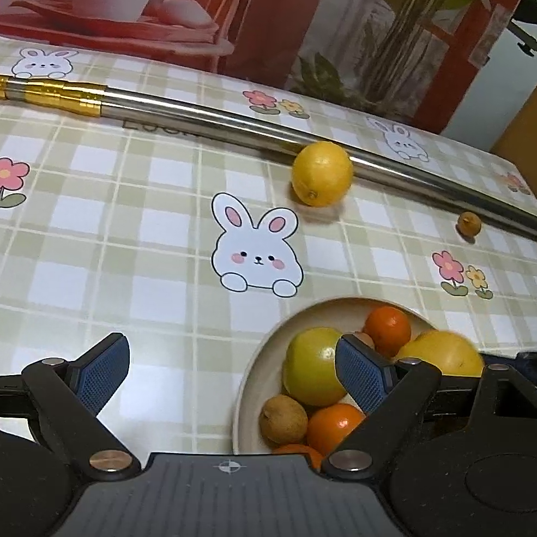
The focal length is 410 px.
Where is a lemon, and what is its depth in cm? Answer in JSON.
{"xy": [321, 179], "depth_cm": 32.8}
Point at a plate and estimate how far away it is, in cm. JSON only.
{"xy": [342, 314], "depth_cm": 27.2}
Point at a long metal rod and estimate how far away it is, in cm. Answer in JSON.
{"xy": [79, 97], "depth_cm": 34.2}
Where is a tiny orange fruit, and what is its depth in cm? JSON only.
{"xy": [333, 422], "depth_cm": 20.0}
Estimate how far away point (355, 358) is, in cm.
12.3
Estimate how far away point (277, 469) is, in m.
0.058
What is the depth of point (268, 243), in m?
0.321
